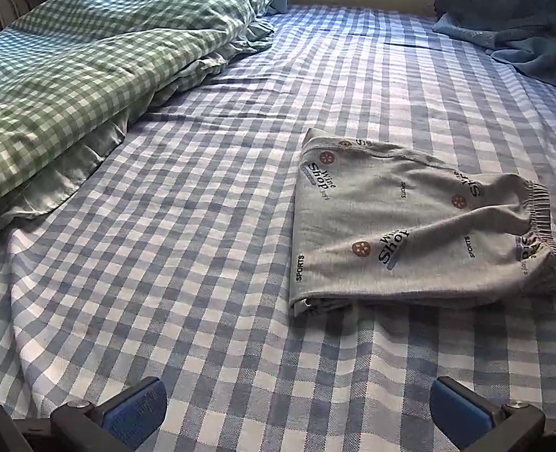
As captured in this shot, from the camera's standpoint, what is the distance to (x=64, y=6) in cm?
76.1

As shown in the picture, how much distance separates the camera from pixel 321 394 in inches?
11.18

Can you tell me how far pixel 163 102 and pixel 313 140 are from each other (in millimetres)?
321

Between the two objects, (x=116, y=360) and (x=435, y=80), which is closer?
(x=116, y=360)

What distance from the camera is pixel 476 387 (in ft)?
0.92

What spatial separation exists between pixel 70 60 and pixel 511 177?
64.8cm

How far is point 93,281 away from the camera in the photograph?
37.8 centimetres

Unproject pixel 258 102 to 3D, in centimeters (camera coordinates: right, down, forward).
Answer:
(-3.2, -20.2, 64.3)

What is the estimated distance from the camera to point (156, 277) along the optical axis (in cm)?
38.0

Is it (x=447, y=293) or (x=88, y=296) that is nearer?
(x=447, y=293)

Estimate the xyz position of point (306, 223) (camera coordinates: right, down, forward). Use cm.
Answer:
(2.7, -0.2, 38.6)

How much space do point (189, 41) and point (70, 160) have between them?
293mm

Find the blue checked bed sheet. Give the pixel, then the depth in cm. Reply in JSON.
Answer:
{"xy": [211, 261], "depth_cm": 39.2}

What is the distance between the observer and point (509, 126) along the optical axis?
1.951 feet

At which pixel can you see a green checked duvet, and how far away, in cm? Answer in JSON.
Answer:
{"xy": [36, 106], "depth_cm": 47.4}

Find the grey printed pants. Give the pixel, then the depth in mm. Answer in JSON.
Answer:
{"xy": [408, 228], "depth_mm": 378}

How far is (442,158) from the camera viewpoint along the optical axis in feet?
1.68

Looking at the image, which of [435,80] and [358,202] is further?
[435,80]

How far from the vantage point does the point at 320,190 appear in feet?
1.38

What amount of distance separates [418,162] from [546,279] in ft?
0.63
